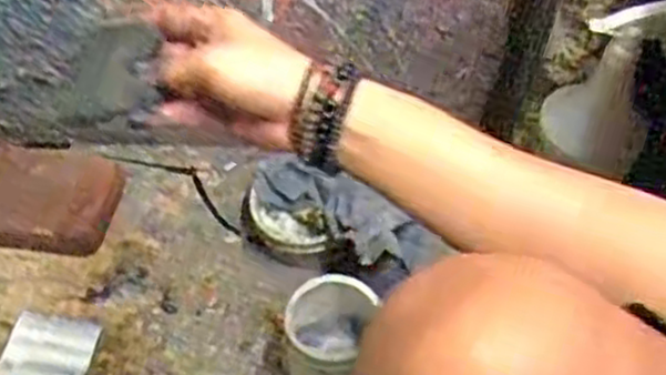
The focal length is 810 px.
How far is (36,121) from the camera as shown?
112.4 cm

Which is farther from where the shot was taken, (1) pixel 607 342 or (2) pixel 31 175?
(2) pixel 31 175

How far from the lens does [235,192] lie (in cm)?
108.8

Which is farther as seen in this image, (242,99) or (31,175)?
(31,175)

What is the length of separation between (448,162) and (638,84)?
36.3 centimetres

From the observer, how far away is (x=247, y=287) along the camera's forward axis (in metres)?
1.00

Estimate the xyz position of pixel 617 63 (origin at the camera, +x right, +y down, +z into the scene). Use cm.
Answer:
(26.6, -11.5, 74.7)

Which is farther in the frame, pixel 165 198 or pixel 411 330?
pixel 165 198

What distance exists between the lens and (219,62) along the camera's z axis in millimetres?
489

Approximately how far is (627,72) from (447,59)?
0.936ft

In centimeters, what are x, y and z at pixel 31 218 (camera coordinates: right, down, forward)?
(-38.9, 3.9, 107.1)

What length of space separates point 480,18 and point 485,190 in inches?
20.53

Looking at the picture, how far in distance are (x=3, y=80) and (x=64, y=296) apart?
29.3 centimetres

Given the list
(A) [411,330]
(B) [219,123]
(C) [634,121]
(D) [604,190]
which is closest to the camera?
(A) [411,330]

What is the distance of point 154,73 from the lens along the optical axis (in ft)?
1.69

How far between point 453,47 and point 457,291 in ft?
2.28

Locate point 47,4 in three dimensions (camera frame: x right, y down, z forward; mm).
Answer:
(-334, -213, 967)

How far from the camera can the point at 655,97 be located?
0.76m

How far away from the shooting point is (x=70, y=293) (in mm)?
1029

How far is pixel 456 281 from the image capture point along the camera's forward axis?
331 mm

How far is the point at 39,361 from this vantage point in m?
0.95

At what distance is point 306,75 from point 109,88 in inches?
4.90

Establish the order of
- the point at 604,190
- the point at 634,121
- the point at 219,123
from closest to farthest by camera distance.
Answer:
the point at 604,190
the point at 219,123
the point at 634,121
